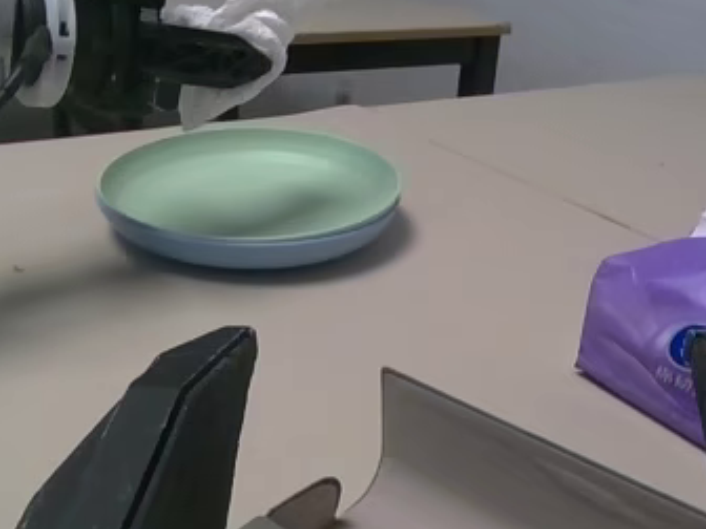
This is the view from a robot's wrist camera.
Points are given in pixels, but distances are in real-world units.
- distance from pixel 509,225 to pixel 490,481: 32 centimeters.
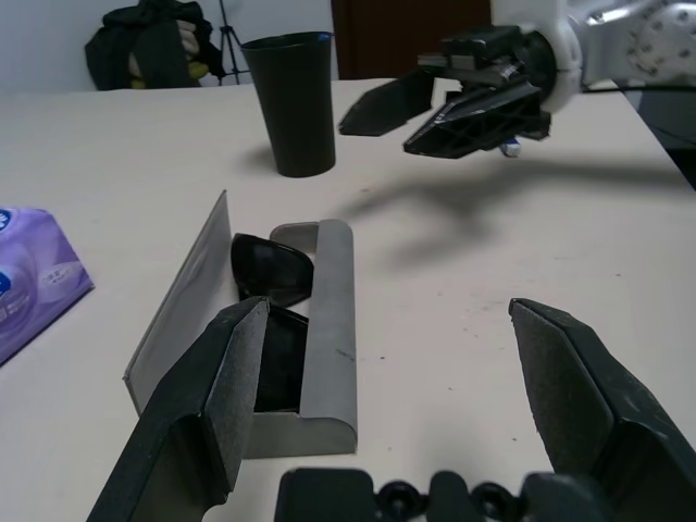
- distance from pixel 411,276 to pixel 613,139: 28 centimeters.
